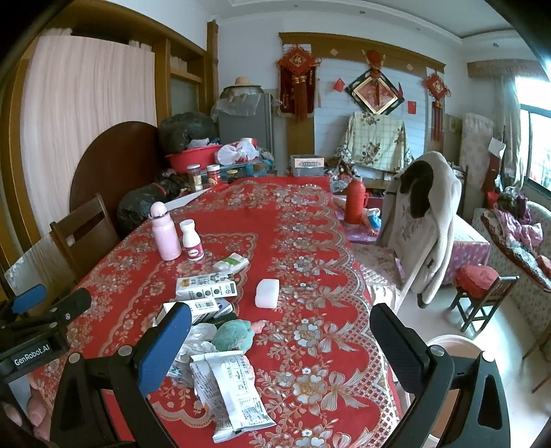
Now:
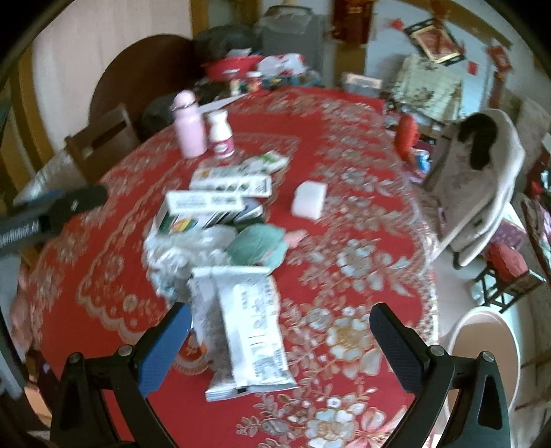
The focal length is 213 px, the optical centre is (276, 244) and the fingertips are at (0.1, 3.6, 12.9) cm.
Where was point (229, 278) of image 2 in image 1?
[217, 359]
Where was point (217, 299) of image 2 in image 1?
[211, 373]
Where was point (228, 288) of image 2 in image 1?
[218, 365]
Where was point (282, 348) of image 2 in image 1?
[261, 401]
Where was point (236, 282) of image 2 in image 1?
[222, 361]
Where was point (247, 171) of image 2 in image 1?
[217, 278]
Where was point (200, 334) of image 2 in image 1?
[202, 398]
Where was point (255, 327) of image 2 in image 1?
[239, 388]
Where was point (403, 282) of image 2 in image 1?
[348, 341]
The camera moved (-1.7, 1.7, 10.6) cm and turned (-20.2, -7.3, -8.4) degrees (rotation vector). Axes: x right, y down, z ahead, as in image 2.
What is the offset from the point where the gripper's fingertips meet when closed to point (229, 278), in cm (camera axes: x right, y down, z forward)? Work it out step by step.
Match in image 1: (217, 359)
Lens distortion: too large to triangulate
Estimated depth ≈ 18.6 cm
Right of the camera ≈ -4.3 cm
Down from the camera ≈ 3.0 cm
Offset = (right, down, depth) - fingertips = (-4.3, 3.0, 18.6) - (0.1, 3.6, 12.9) = (-4.4, -0.6, 5.7) cm
Between the fingers? no
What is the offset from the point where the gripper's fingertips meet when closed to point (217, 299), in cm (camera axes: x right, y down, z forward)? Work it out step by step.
Match in image 1: (211, 373)
Lens distortion: too large to triangulate
Estimated depth ≈ 17.4 cm
Right of the camera ≈ -5.1 cm
Down from the camera ≈ 4.7 cm
Offset = (right, down, depth) - fingertips = (-5.1, 4.7, 17.4) - (0.1, 3.6, 12.9) = (-5.2, 1.1, 4.5) cm
Between the fingers? no
